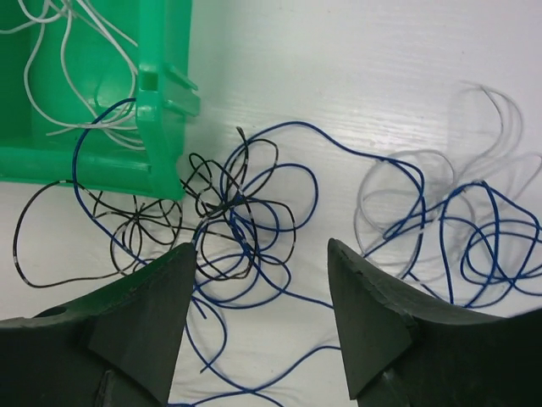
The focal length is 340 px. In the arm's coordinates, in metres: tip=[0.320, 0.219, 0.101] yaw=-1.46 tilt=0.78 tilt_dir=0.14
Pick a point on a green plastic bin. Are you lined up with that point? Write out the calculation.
Green plastic bin: pixel (32, 156)
Going straight down, the gripper lands at: (268, 225)
Offset right in the image ≈ -0.118 m
Offset up in the image ≈ 0.043 m
Image right, in the arm's axes = (cos(yaw), sin(yaw)) = (cos(-1.46), sin(-1.46)) = (0.111, -0.994)
Image up, in the arm's axes = (-sin(yaw), cos(yaw)) = (0.994, 0.111)
Move = offset right × image right + offset up × image up = -0.118 × (0.111, -0.994) + 0.043 × (0.994, 0.111) = (0.030, 0.122) m
New position = tip + move = (0.320, 0.219) + (0.030, 0.122) = (0.350, 0.341) m
Distance to move = √(0.030² + 0.122²) = 0.126 m
Lined up (within 0.02 m)? 0.126 ≥ 0.02, so no
